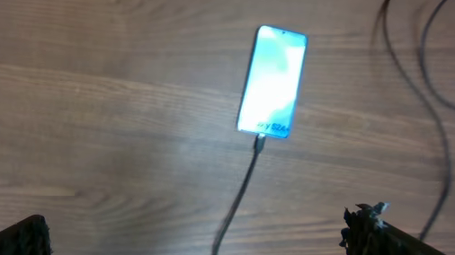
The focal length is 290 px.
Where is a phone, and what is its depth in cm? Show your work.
Position in the image: (278, 54)
Edges: (262, 133), (283, 30)
Size in the image = sqrt((283 - 262)^2 + (133 - 30)^2) = 105 px
Real size ≈ 15.5 cm
Distance = focal length * real size / size in the image = 290 * 15.5 / 105 = 42.8 cm
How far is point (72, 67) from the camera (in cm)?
41.5
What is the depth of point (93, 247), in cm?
39.7
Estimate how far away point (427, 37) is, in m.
0.447
